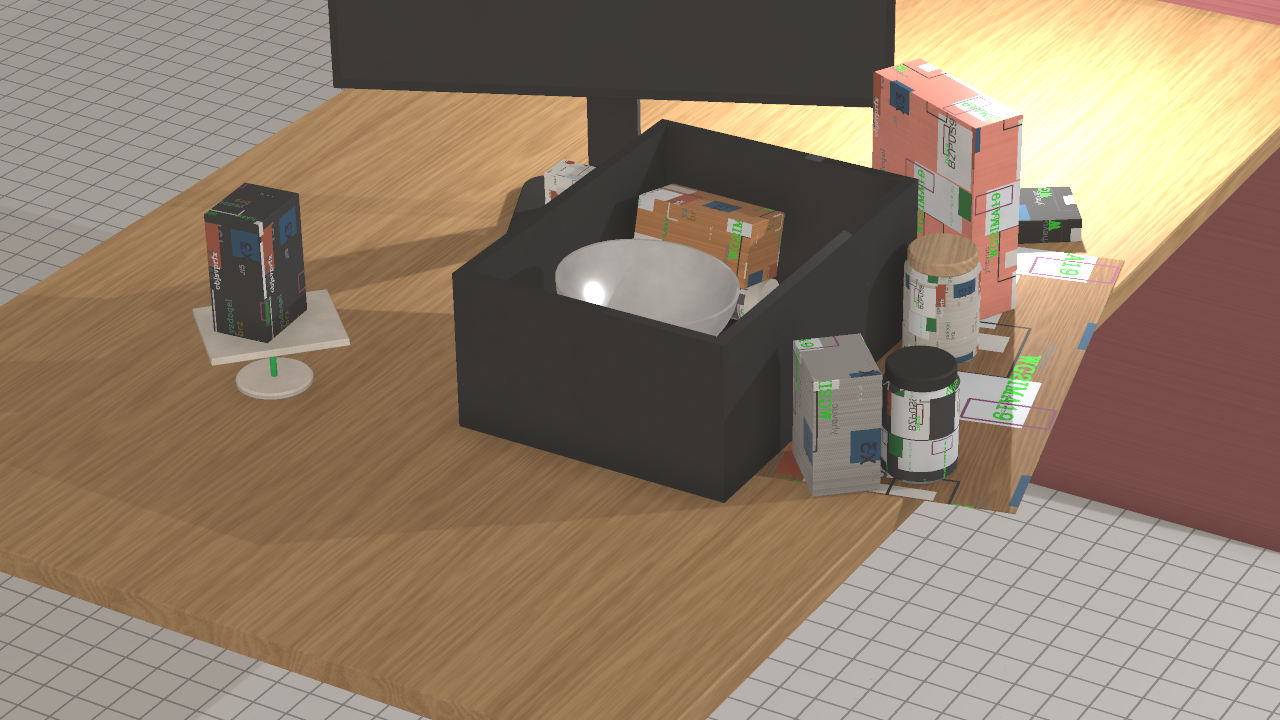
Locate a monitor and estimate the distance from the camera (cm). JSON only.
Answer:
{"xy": [616, 55], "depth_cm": 370.5}

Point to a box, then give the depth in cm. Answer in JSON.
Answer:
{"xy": [714, 229], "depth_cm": 351.7}

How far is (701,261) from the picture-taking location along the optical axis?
3432 millimetres

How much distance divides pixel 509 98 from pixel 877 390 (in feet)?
3.248

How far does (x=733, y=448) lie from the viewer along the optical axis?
3267 mm

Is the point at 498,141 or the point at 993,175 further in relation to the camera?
the point at 498,141

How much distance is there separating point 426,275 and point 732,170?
14.04 inches

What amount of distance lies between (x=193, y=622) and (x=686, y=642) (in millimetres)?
449

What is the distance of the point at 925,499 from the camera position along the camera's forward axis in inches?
129.06

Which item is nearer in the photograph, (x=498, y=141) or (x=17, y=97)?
(x=498, y=141)

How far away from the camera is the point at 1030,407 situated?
134.95 inches

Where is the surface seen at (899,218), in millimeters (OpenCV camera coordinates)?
(261, -142, 3477)

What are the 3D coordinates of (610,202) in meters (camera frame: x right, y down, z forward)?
(-0.030, -0.161, 3.549)

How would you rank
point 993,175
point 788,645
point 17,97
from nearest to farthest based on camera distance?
point 993,175
point 788,645
point 17,97

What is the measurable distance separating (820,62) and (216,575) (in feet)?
3.020

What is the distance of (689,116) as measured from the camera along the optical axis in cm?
404.0

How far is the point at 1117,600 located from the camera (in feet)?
14.701

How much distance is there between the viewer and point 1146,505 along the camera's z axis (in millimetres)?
4656

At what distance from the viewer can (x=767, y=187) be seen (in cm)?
358.2
